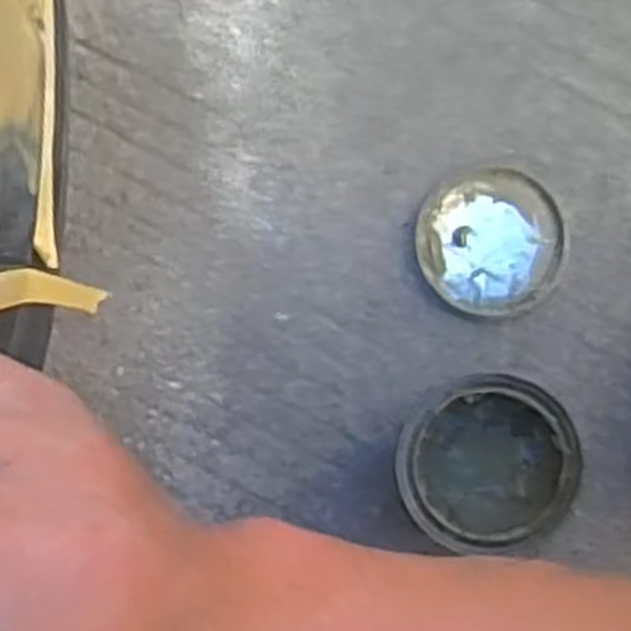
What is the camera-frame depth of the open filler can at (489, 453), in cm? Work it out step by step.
Edges: (394, 463), (584, 463)
Actual size across the line of sight ≈ 14.8 cm
Apparent size = 584 − 394 = 190 px
Focal length ≈ 990 px
Distance = focal length × actual size / apparent size = 990 × 14.8 / 190 = 77.1 cm
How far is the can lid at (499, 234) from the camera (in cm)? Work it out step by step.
Edges: (413, 242), (566, 242)
Actual size across the line of sight ≈ 12.4 cm
Apparent size = 566 − 413 = 153 px
Distance = focal length × actual size / apparent size = 990 × 12.4 / 153 = 80.2 cm
